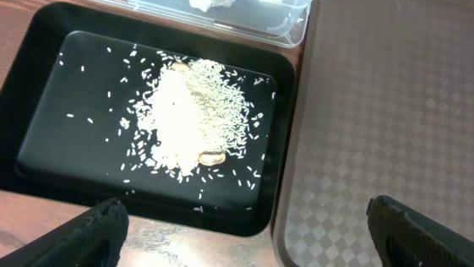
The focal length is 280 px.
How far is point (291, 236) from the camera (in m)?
0.289
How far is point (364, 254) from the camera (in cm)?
29.4
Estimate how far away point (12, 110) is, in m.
0.263
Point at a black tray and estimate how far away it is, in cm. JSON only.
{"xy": [58, 166], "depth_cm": 27.8}
